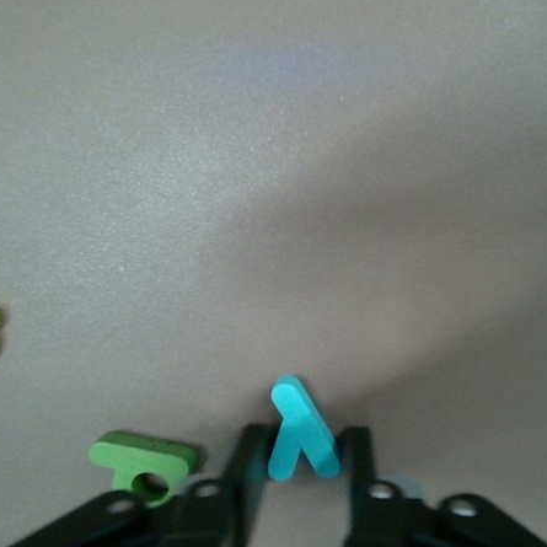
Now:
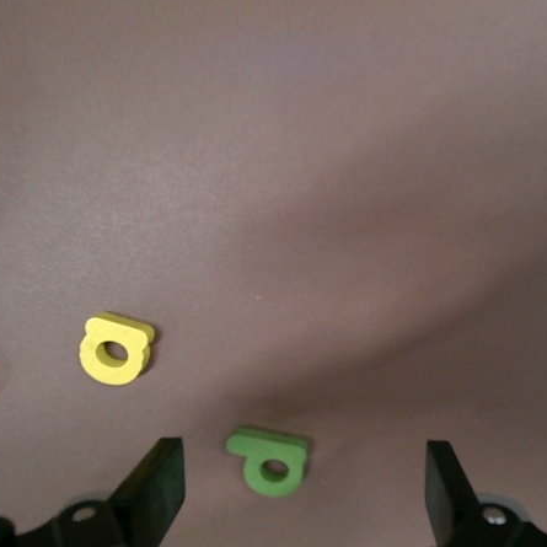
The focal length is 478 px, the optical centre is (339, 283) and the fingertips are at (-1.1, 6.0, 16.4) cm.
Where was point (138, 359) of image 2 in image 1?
out of view
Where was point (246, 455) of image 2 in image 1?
[113, 467]
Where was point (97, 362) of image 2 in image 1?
out of view
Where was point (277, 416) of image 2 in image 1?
[165, 419]
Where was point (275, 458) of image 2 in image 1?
[152, 472]
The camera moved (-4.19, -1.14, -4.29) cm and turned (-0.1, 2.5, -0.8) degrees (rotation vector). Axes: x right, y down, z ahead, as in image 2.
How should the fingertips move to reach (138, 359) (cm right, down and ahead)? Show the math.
In image 1: out of view, so can't triangulate
Depth by eye ≈ 18.2 cm
Right of the camera = (x - centre x) × depth / focal length = (138 - 339) × 18.2 / 478 = -7.7 cm
Down from the camera = (y - centre y) × depth / focal length = (359 - 283) × 18.2 / 478 = 2.9 cm
Offset = (right, down, depth) - fingertips = (-7.7, 2.9, 18.2) - (-1.1, 6.0, 16.4) = (-6.6, -3.1, 1.8) cm
Between the fingers? no
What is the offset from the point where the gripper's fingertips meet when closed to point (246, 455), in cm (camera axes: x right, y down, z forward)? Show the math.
In image 1: (113, 467)
Lens distortion: small
Corrected for the turn = (113, 467) rotated by (0.1, -2.5, 0.8) degrees = (84, 467)
Parallax in x = 84 - 246 = -162 px
Pixels from centre = 84 - 339 = -255 px
Depth = (focal length × move right - pixels from centre × move ahead) / parallax = (478 × (-4.19) - (-255) × (-4.29)) / (-162) = (-2002.82 - 1093.95) / (-162) = -3096.77 / (-162) = 19.1 cm
Right of the camera = (x - centre x) × depth / focal length = (246 - 339) × 19.1 / 478 = -3.7 cm
Down from the camera = (y - centre y) × depth / focal length = (455 - 283) × 19.1 / 478 = 6.9 cm
Offset = (right, down, depth) - fingertips = (-3.7, 6.9, 19.1) - (-1.1, 6.0, 16.4) = (-2.6, 0.9, 2.7) cm
Between the fingers? no
